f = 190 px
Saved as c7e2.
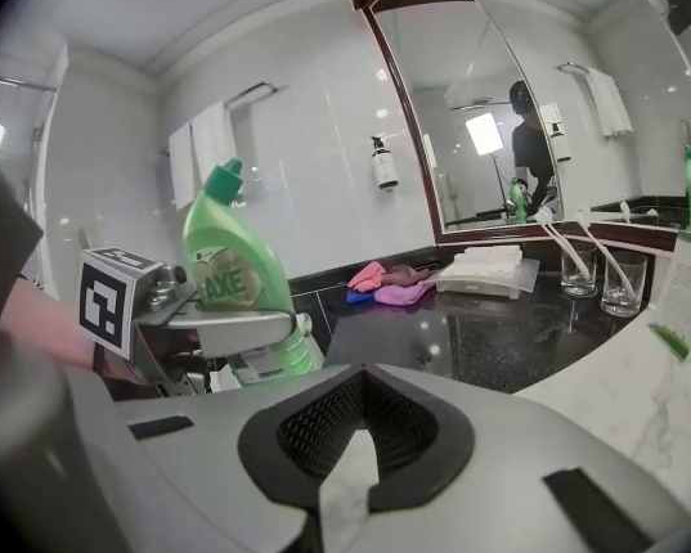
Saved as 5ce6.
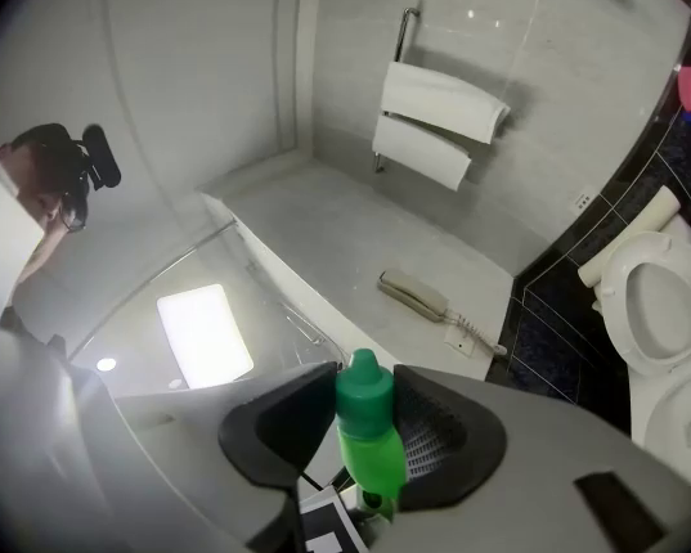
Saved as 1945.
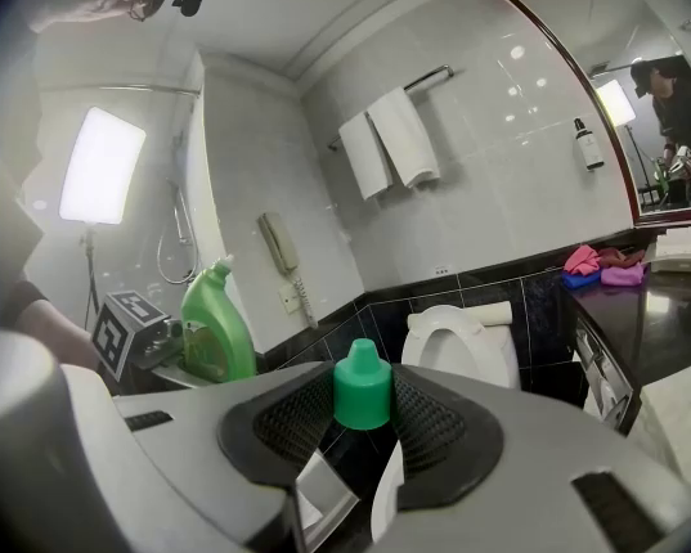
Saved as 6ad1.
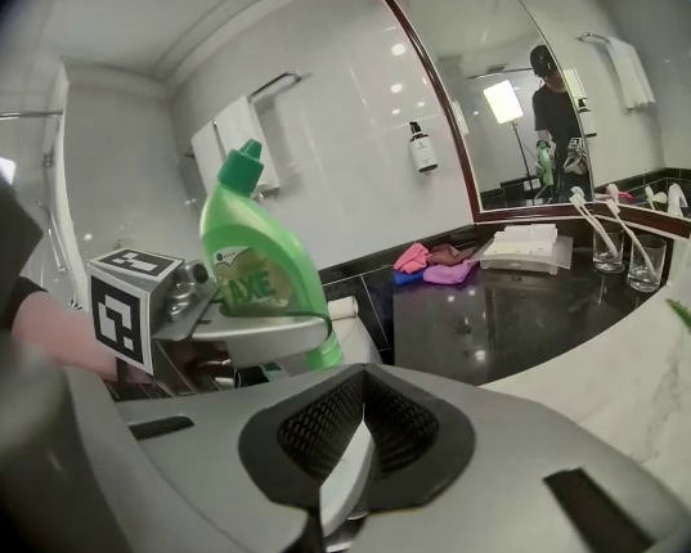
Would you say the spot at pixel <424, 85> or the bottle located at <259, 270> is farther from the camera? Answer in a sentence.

Of the spot at pixel <424, 85> and the bottle located at <259, 270>, the more distant from the viewpoint is the spot at pixel <424, 85>.

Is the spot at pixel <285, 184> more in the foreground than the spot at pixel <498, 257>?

no

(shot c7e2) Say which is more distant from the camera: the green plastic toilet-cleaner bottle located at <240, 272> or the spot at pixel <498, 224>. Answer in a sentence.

Between the green plastic toilet-cleaner bottle located at <240, 272> and the spot at pixel <498, 224>, the more distant from the lens is the spot at pixel <498, 224>.

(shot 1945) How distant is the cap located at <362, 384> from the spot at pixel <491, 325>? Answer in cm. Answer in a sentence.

A straight line from the spot at pixel <491, 325> to the cap located at <362, 384> would be 73.2 cm long.

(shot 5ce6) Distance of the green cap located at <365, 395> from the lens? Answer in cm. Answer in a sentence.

From the lens, the green cap located at <365, 395> is about 9.6 cm away.

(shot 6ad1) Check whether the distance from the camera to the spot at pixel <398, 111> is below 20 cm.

no

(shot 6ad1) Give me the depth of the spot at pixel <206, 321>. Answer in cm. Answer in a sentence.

The distance between the lens and the spot at pixel <206, 321> is 11.5 cm.

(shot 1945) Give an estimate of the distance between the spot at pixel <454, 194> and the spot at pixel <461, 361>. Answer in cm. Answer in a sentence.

Measured point to point, the spot at pixel <454, 194> and the spot at pixel <461, 361> are 59.0 cm apart.

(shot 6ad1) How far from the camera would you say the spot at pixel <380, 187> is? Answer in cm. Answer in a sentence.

The estimated depth of the spot at pixel <380, 187> from the camera is 63.6 cm.

